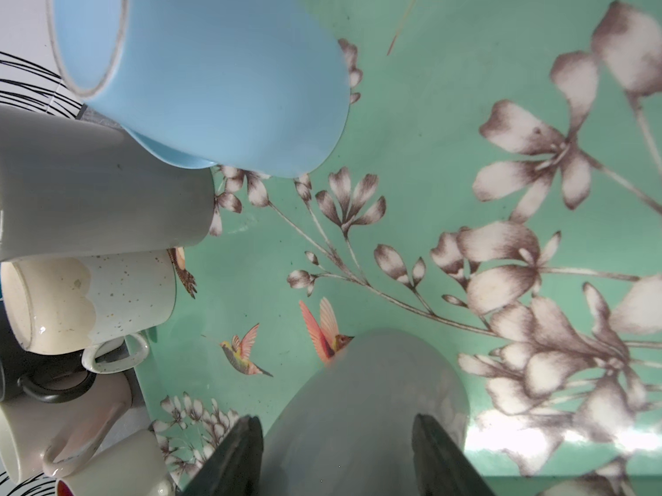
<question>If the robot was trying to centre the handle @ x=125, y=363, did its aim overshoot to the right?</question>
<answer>yes</answer>
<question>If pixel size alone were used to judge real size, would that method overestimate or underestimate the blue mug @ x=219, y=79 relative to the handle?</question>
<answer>overestimate</answer>
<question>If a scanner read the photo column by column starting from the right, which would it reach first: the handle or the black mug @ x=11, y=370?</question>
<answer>the handle</answer>
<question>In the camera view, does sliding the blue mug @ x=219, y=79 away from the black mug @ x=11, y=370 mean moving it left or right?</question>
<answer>right</answer>
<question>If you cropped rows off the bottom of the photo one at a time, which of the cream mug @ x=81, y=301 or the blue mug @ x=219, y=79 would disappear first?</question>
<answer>the cream mug</answer>
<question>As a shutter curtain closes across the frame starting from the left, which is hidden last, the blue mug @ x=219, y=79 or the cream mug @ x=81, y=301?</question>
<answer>the blue mug</answer>
